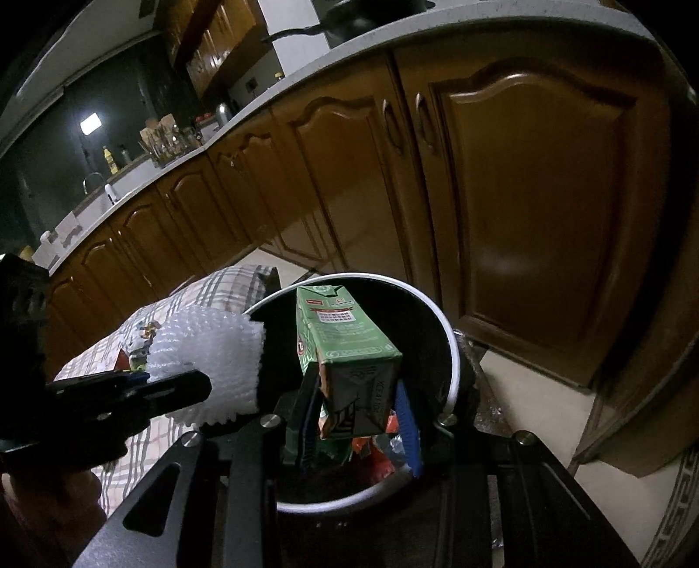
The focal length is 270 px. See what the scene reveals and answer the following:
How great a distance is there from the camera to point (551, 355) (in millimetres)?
460

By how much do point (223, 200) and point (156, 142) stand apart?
691mm

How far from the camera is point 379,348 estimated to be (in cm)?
11.2

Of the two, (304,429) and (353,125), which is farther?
(353,125)

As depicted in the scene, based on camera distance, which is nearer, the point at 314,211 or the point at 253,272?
the point at 253,272

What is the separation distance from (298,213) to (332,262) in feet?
0.69

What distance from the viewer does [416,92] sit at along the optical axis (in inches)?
12.94

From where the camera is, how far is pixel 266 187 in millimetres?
906

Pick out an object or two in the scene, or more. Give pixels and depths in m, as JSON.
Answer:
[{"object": "tiled floor", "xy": [538, 402], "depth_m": 0.489}, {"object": "green drink carton", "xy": [345, 345], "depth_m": 0.112}]

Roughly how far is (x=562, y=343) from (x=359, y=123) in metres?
0.60

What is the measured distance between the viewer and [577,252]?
30.7cm

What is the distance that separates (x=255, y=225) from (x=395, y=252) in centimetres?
88.3

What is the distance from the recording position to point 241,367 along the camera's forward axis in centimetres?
16.5

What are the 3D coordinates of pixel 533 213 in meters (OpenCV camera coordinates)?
(0.279, -0.135, 0.338)

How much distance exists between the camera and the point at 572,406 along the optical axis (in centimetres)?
43.9

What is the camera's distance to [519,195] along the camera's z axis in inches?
13.27

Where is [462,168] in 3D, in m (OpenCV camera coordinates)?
(0.179, -0.217, 0.382)

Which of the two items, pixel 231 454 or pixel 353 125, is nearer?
pixel 231 454
